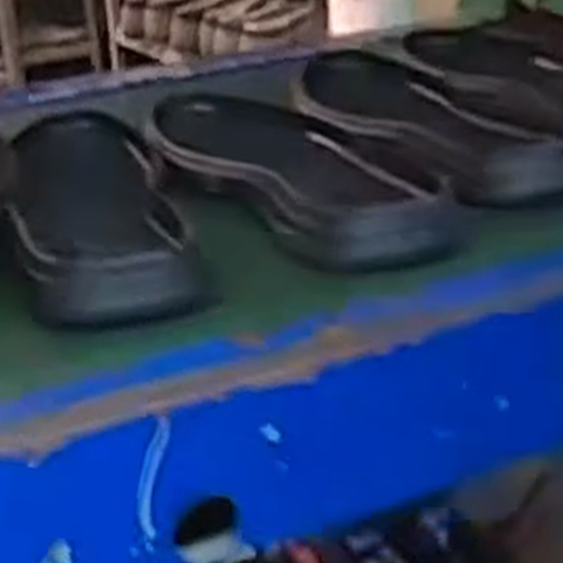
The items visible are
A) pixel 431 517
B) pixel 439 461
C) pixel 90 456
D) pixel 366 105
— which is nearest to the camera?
pixel 90 456

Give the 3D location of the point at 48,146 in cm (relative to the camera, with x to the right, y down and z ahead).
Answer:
(-14.2, -8.2, 76.9)

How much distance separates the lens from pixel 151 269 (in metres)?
0.538

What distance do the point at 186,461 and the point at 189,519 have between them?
0.024 meters

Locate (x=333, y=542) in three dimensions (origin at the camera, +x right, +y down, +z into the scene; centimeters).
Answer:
(4.5, 22.1, 104.0)

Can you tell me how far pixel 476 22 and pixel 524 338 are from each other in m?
0.614

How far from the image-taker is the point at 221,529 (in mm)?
464

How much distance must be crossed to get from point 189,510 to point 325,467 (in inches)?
2.33

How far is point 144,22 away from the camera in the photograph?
252.8 cm

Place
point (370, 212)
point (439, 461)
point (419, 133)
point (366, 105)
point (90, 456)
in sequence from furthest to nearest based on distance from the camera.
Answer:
1. point (366, 105)
2. point (419, 133)
3. point (370, 212)
4. point (439, 461)
5. point (90, 456)

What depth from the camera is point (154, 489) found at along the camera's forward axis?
44.4 centimetres

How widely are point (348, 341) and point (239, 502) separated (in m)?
0.074

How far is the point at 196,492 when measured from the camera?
1.487ft

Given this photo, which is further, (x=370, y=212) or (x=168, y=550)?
(x=370, y=212)

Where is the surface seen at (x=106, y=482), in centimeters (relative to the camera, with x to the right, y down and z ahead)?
(-6.2, 7.1, 43.3)

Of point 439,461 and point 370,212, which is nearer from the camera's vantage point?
point 439,461

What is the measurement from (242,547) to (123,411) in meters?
0.080

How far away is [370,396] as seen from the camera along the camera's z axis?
0.481 m

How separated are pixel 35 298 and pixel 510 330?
20.1cm

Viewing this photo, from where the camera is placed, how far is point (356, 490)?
496mm

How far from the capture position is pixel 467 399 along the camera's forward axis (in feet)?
1.668

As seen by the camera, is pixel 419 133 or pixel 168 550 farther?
pixel 419 133

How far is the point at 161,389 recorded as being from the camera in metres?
0.443
